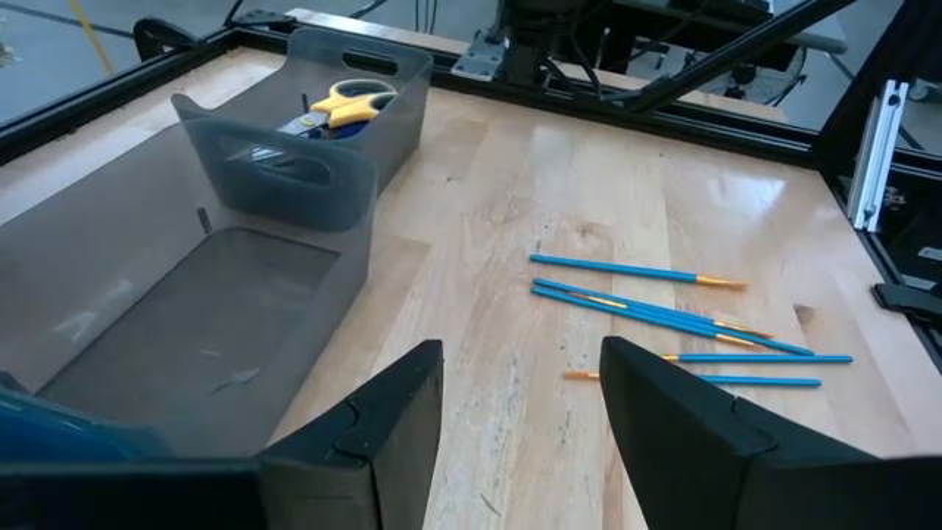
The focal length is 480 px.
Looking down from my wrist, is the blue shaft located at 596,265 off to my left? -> Nope.
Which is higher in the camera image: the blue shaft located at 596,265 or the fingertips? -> The blue shaft located at 596,265.
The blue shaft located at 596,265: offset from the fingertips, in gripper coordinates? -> Right: 83 mm / down: 67 mm / forward: 250 mm.
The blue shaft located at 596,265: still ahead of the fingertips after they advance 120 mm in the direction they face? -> Yep.
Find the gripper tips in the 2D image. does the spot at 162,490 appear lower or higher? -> Lower.
